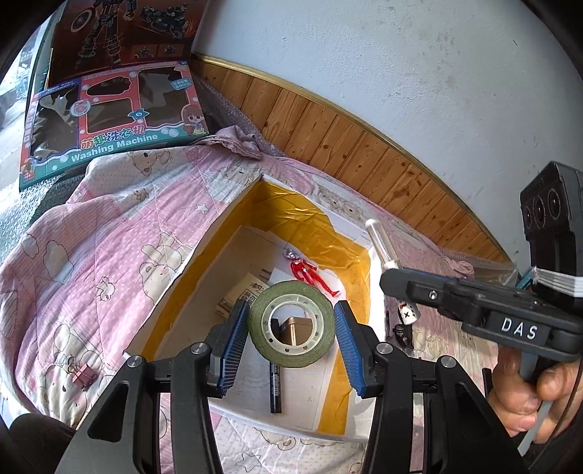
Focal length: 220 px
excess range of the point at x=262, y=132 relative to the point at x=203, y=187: 0.200 m.
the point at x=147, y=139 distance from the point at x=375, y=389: 0.536 m.
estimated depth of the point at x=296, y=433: 0.125 m.
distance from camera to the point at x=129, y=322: 0.217 m.
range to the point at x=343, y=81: 0.493 m.
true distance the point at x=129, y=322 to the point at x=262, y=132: 0.633 m.
